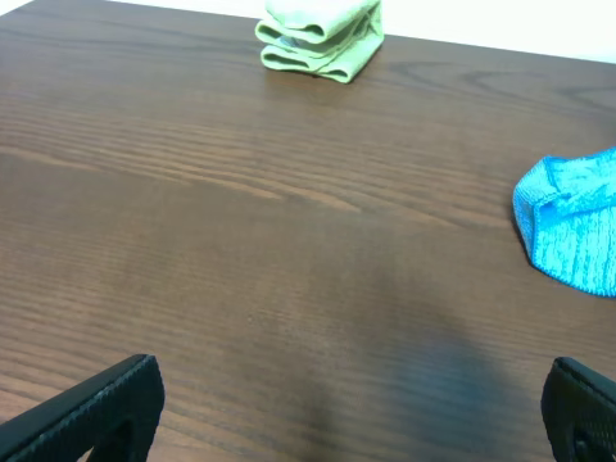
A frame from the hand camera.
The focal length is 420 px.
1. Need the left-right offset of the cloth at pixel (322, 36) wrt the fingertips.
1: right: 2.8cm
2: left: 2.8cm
2
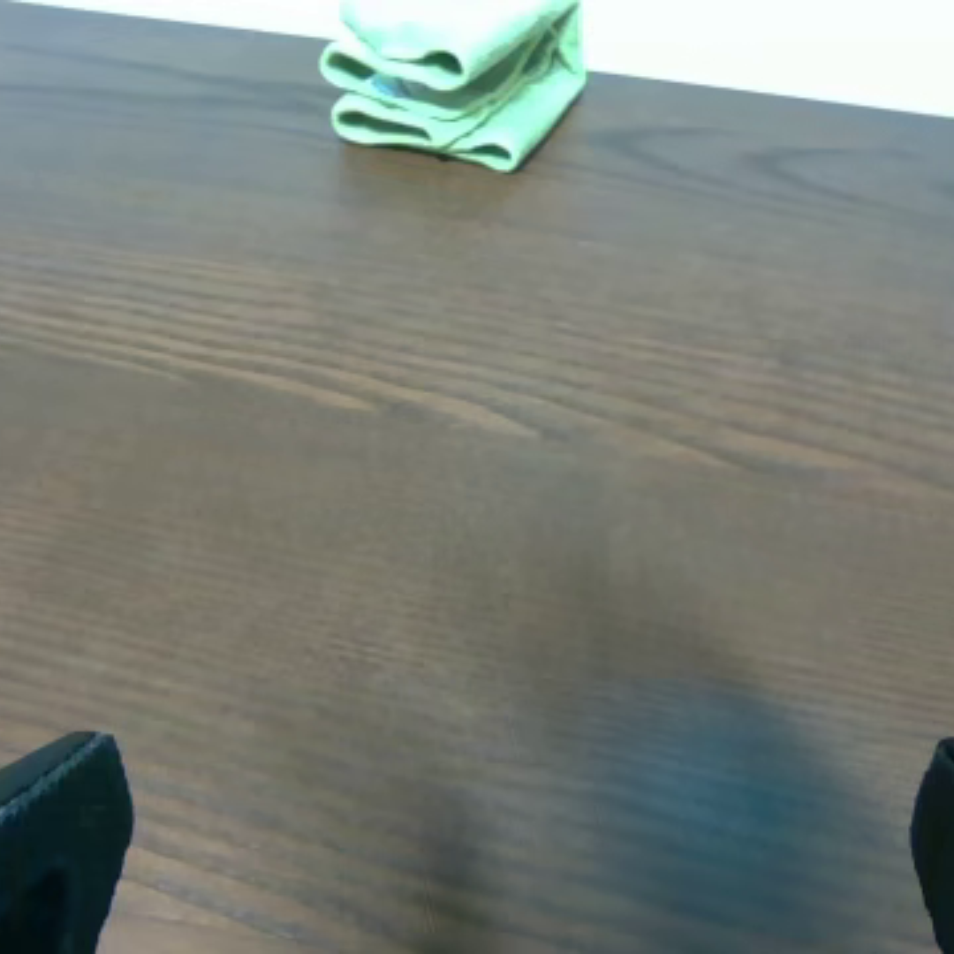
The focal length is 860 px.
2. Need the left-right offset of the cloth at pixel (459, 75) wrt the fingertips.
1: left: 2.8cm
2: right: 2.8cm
1
